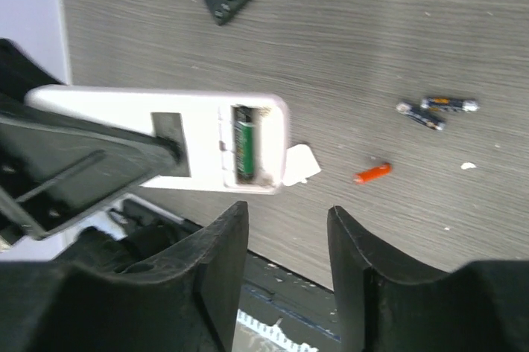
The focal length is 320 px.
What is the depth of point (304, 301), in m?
0.411
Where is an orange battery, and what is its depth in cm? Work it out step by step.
Pixel: (371, 174)
Endpoints: (354, 181), (391, 166)
Apparent span = √((391 - 354)² + (181 - 166)²) = 40 px
Real span ≈ 3.9 cm
Depth = focal length × real span / apparent span = 320 × 3.9 / 40 = 31.2 cm
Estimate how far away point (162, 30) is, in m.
0.397
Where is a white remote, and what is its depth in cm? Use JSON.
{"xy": [203, 144], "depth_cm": 16.3}
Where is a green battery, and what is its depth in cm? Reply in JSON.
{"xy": [245, 150], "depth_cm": 16.5}
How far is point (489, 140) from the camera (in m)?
0.264
